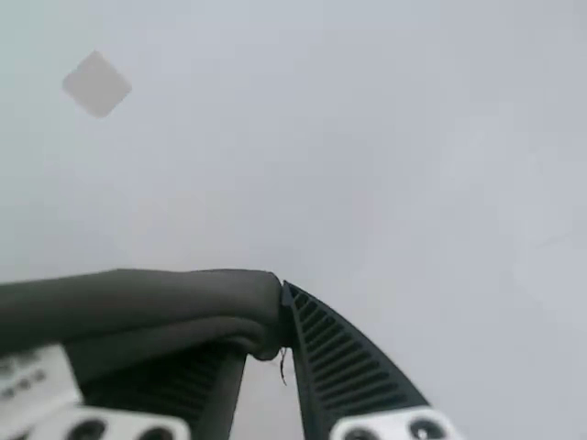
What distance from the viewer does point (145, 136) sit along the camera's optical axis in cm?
39.2

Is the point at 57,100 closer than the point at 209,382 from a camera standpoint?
No

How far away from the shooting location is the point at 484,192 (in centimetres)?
40.4

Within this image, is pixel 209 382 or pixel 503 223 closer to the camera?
pixel 209 382

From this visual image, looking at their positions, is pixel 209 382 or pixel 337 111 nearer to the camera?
pixel 209 382

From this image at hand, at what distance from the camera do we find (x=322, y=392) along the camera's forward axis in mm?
88

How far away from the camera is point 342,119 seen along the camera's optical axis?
396 millimetres

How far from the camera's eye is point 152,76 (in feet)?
1.269

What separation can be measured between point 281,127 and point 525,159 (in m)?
0.239

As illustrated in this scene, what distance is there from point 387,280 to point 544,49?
0.270 meters

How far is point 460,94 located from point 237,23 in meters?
0.222

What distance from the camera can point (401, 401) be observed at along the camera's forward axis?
0.084 metres

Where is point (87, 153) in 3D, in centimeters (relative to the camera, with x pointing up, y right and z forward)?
(6.3, -20.3, 39.3)

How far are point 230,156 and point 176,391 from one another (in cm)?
32.7

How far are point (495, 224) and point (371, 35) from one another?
21.8 centimetres

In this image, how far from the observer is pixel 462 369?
42.1 centimetres

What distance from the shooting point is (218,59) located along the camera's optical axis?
38.7 centimetres

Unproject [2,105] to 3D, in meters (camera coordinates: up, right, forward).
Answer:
(0.106, -0.276, 0.380)

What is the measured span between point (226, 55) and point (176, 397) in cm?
36.1

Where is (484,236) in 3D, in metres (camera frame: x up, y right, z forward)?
(-0.015, 0.179, 0.408)

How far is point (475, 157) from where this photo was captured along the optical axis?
402 mm
